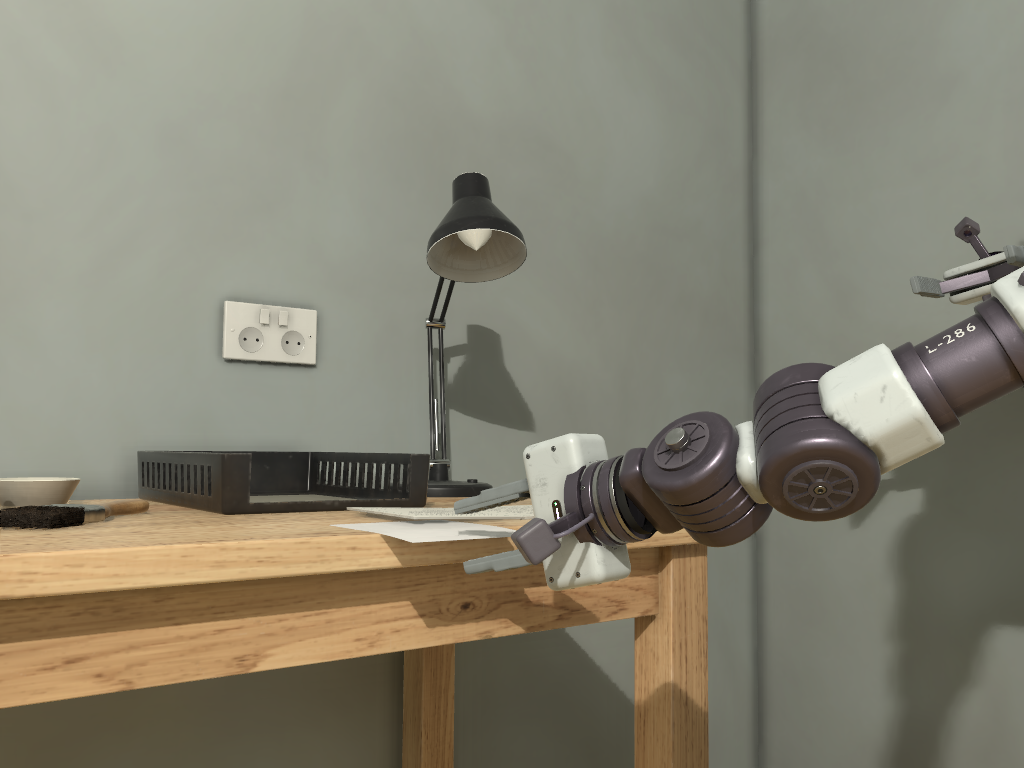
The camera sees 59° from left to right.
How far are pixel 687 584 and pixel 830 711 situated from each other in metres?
1.076

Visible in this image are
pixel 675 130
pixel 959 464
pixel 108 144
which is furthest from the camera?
pixel 675 130

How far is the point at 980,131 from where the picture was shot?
1679 mm

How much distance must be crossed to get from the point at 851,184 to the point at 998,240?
0.340 m

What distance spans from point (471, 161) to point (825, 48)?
0.883 metres

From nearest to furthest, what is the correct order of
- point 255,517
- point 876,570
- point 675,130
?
point 255,517
point 876,570
point 675,130

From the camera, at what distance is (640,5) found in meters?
1.904

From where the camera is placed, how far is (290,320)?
54.76 inches

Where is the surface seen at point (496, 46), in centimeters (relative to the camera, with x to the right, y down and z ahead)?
(-2.9, -62.2, 167.0)

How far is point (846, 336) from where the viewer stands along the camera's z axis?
1.882 metres

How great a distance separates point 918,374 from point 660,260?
1.390 m

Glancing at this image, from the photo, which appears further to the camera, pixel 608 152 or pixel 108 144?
pixel 608 152

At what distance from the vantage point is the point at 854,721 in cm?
182.4

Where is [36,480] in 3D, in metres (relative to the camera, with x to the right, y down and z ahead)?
(-0.549, 0.111, 1.046)

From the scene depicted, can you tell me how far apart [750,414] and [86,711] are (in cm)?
143.9

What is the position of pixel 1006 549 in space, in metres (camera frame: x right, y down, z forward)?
(0.876, 0.293, 1.605)

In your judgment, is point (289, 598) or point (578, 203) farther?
point (578, 203)

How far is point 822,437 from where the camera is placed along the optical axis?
541 millimetres

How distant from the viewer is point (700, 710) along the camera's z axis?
1009 millimetres

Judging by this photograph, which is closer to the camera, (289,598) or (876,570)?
(289,598)

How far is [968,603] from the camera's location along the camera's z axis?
1.654 m

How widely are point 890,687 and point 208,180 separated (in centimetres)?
154.4

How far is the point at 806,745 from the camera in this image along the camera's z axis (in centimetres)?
190.9
